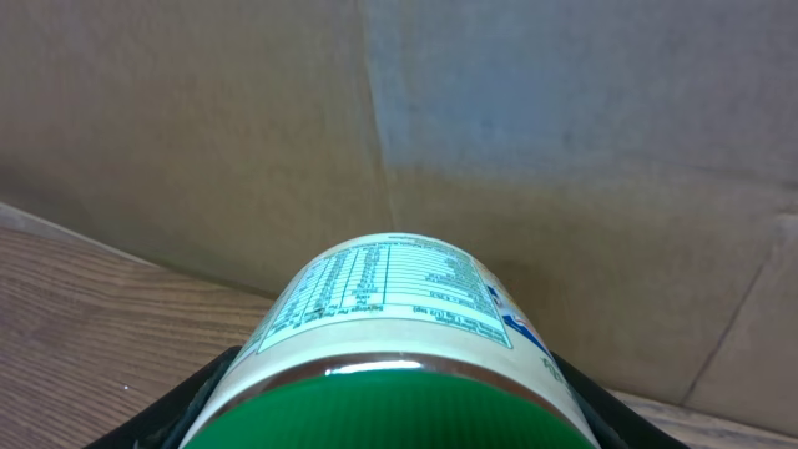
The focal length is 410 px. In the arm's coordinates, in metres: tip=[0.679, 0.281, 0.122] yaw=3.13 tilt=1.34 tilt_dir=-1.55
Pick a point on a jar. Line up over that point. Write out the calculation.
Jar: at (394, 357)
Where the gripper would land: (394, 370)
Error right in the image ≈ 0.004 m
Error up in the image ≈ -0.020 m (measured in the arm's xy plane; from this camera angle, the point appears above the landing spot)
Image right, in the arm's axes = (cos(yaw), sin(yaw)) = (cos(3.13), sin(3.13)) = (-1.000, 0.012)
Image up, in the arm's axes = (-sin(yaw), cos(yaw)) = (-0.012, -1.000)
Move = error right × image right + error up × image up = 0.004 × (-1.000, 0.012) + (-0.020) × (-0.012, -1.000) = (-0.004, 0.020) m
Target = tip + move = (0.679, 0.281) + (-0.004, 0.020) = (0.675, 0.301) m
Distance to move = √((-0.004)² + 0.020²) = 0.02040 m
Lined up already (within 0.02 m)? 0.02040 ≥ 0.02, so no
